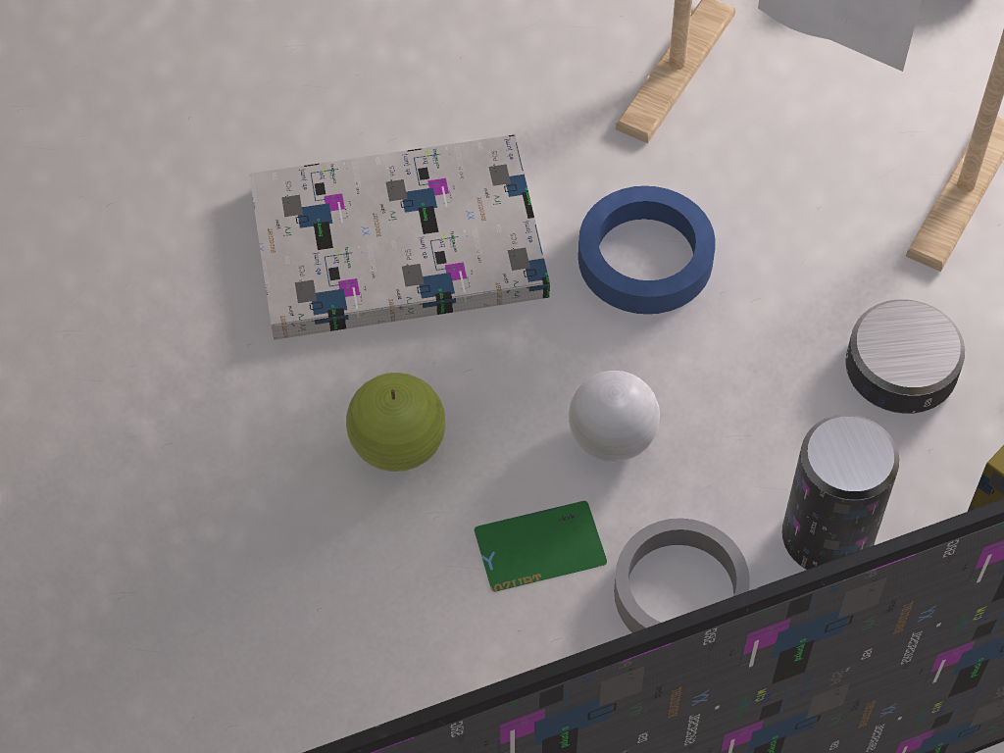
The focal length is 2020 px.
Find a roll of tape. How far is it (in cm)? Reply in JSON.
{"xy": [654, 209], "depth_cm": 159.7}
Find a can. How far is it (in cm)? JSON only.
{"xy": [905, 356], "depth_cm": 149.8}
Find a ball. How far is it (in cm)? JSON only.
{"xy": [614, 416], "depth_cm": 144.1}
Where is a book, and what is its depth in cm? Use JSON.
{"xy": [397, 236], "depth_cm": 157.7}
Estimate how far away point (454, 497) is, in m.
1.478
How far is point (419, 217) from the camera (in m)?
1.587
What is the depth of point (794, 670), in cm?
103.4
